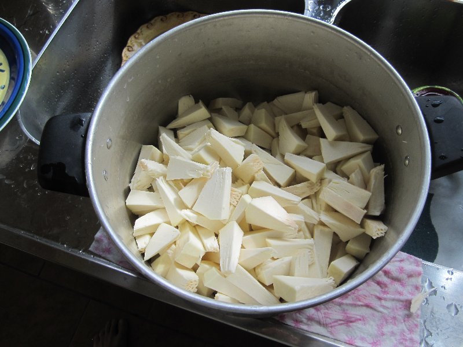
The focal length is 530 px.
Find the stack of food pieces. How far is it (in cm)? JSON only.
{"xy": [258, 197], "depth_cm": 51.2}
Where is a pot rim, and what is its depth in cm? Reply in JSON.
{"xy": [256, 308], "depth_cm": 40.7}
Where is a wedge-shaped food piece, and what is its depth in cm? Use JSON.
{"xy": [301, 287], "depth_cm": 45.8}
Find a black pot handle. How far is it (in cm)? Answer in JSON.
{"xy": [63, 154], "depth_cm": 47.6}
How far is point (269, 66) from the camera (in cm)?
57.7
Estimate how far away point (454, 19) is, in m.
0.642
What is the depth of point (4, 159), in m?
0.651
